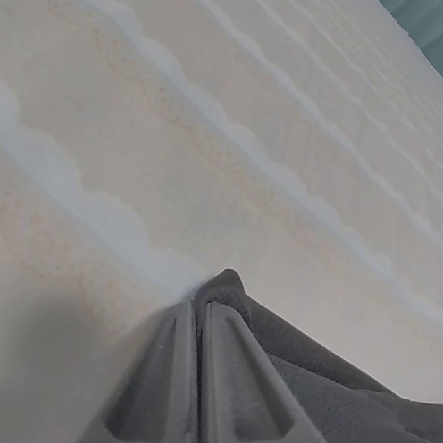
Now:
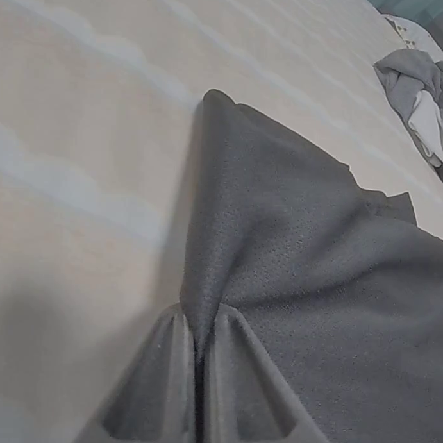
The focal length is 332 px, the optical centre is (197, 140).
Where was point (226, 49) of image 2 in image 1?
[206, 121]
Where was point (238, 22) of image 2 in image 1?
[253, 86]
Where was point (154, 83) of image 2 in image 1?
[9, 157]
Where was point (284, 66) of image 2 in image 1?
[309, 162]
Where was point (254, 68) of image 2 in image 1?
[249, 158]
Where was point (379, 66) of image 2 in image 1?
out of view
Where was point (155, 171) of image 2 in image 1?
out of view
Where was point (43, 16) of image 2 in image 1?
out of view
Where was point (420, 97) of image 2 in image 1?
out of view
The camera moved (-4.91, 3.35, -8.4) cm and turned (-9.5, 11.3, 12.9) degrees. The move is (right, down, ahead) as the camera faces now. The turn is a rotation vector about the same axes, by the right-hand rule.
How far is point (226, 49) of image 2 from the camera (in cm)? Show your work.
Match in image 1: (206, 121)
Lens distortion: small
Without the rotation = (206, 121) rotated by (9.5, -11.3, -12.9) degrees = (129, 70)
Shift in x = 129 - 226 = -97 px
Pixels from centre = 129 - 197 = -68 px
Depth = (focal length * move right - pixels from centre * move ahead) / shift = (332 * (-4.91) - (-68) * (-8.4)) / (-97) = (-1630.12 - 571.2) / (-97) = -2201.32 / (-97) = 22.7 cm
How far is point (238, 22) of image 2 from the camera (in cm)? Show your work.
Match in image 1: (253, 86)
Lens distortion: small
Without the rotation = (253, 86) rotated by (9.5, -11.3, -12.9) degrees = (168, 24)
Shift in x = 168 - 238 = -70 px
Pixels from centre = 168 - 197 = -29 px
Depth = (focal length * move right - pixels from centre * move ahead) / shift = (332 * (-4.91) - (-29) * (-8.4)) / (-70) = (-1630.12 - 243.6) / (-70) = -1873.72 / (-70) = 26.8 cm
